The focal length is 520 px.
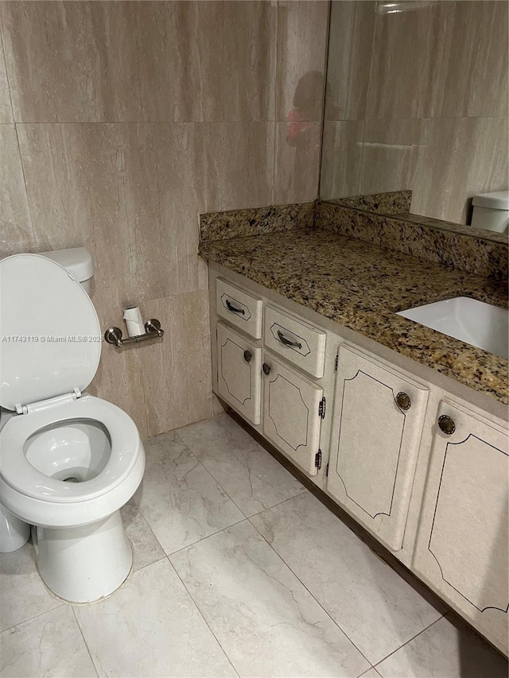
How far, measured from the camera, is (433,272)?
168 centimetres

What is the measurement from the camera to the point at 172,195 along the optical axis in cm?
187

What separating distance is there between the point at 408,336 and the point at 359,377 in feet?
0.76

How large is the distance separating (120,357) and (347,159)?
46.6 inches

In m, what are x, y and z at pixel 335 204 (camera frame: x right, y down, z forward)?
(0.33, -0.55, 2.14)

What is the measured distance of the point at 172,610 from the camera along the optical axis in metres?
1.47

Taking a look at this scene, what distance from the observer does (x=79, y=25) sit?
5.00 ft

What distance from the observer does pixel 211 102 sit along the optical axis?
1.82 meters

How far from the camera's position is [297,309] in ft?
5.23

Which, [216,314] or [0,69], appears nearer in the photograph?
[0,69]

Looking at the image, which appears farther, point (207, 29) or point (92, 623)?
point (207, 29)

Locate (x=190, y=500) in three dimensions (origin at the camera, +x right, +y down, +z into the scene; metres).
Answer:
(-0.23, 0.58, 1.87)

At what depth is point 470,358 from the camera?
1.12 meters

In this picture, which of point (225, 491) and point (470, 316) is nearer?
point (470, 316)

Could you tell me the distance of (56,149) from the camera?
1607 mm

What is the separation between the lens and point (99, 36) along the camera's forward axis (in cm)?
156

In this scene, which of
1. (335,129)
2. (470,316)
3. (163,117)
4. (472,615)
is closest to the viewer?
(472,615)

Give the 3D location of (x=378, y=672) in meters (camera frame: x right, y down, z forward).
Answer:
(0.31, 0.85, 1.32)

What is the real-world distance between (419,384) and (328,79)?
1.37 m

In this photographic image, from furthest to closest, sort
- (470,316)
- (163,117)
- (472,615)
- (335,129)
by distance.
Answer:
(335,129) → (163,117) → (470,316) → (472,615)

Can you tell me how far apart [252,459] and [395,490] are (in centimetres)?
81

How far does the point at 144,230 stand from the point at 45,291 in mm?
481

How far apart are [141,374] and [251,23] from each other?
1.33m
